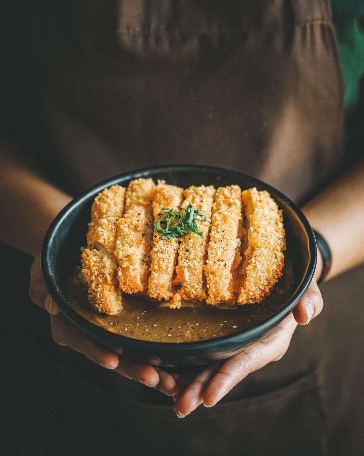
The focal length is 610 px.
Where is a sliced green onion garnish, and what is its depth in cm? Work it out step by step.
Position in the image: (179, 222)
Edges: (155, 226), (209, 218)
Size in pixels = sqrt((209 - 155)**2 + (226 - 218)**2) = 55 px
Actual size ~ 3.9 cm
Distance = focal length * actual size / size in pixels = 610 * 3.9 / 55 = 43.3 cm
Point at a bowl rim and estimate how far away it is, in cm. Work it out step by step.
Position in the image: (156, 344)
Edges: (40, 264), (313, 271)
Size in pixels = sqrt((313 - 40)**2 + (271 - 264)**2) = 273 px
Actual size ~ 17.9 cm
Distance = focal length * actual size / size in pixels = 610 * 17.9 / 273 = 40.0 cm
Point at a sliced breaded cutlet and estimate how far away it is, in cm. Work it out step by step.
Position in the image: (194, 249)
Edges: (178, 308), (203, 185)
Size in pixels = sqrt((203 - 178)**2 + (308 - 185)**2) = 126 px
Actual size ~ 8.8 cm
Distance = focal length * actual size / size in pixels = 610 * 8.8 / 126 = 42.6 cm
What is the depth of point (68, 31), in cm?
52.1
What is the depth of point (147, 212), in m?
0.458
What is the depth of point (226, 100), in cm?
53.2
